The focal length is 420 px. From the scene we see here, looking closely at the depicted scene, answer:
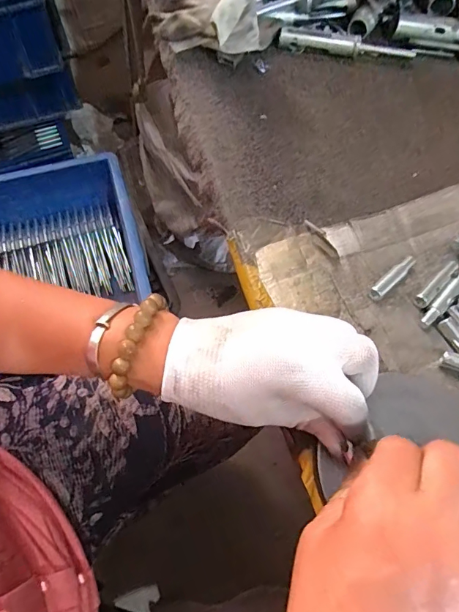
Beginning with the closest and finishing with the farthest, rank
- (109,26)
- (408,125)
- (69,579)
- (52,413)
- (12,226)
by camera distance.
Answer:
(69,579) < (52,413) < (408,125) < (12,226) < (109,26)

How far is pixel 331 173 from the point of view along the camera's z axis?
396 millimetres

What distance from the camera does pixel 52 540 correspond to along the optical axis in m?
0.336

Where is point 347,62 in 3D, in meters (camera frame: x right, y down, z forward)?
(0.115, -0.245, 0.461)

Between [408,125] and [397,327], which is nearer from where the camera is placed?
[397,327]

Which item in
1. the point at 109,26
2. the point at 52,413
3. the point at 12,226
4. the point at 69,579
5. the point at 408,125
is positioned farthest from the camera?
the point at 109,26

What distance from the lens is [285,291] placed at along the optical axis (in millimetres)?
337

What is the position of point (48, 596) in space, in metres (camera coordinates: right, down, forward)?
(-0.143, 0.229, 0.306)

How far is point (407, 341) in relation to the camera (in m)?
0.339

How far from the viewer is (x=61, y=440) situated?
38.4 centimetres

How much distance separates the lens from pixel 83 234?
0.639 meters

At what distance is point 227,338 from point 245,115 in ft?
0.793

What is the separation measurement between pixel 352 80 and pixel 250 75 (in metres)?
0.105

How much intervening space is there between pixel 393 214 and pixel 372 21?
0.720 feet

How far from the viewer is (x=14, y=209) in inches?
24.29

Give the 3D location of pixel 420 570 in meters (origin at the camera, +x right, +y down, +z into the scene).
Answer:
(0.078, 0.111, 0.179)

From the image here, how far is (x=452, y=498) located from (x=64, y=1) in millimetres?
1327

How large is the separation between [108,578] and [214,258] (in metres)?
0.685

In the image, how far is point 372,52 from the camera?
46.0 cm

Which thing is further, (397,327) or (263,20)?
(263,20)

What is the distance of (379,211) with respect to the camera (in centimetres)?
38.8

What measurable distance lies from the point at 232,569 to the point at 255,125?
2.353ft
